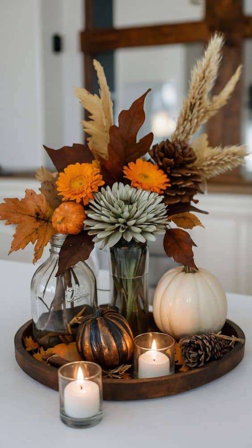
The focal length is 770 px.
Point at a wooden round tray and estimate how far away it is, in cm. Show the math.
Location: (138, 384)
Edges: (21, 368), (233, 368)
Size in pixels = 233 - 21 = 212 px
Actual size: about 28.2 cm
Depth = focal length * actual size / size in pixels = 770 * 28.2 / 212 = 102.4 cm
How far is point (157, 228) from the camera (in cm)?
106.7
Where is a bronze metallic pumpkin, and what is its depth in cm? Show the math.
Location: (105, 339)
Edges: (86, 316), (124, 363)
Size in pixels = sqrt((124 - 86)^2 + (363 - 316)^2) = 60 px
Actual size: about 8.2 cm
Depth = focal length * actual size / size in pixels = 770 * 8.2 / 60 = 105.2 cm
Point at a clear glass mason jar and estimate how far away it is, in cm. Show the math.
Location: (60, 297)
Edges: (52, 346), (65, 235)
Size in pixels = sqrt((65 - 52)^2 + (346 - 235)^2) = 112 px
Actual size: about 16.4 cm
Depth = focal length * actual size / size in pixels = 770 * 16.4 / 112 = 112.7 cm
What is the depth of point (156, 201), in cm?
105.2
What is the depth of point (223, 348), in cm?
108.9
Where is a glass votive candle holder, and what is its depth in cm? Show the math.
Location: (80, 394)
Edges: (79, 361), (81, 427)
Size in pixels = sqrt((81 - 79)^2 + (427 - 361)^2) = 66 px
Actual size: about 8.1 cm
Depth = focal length * actual size / size in pixels = 770 * 8.1 / 66 = 94.5 cm
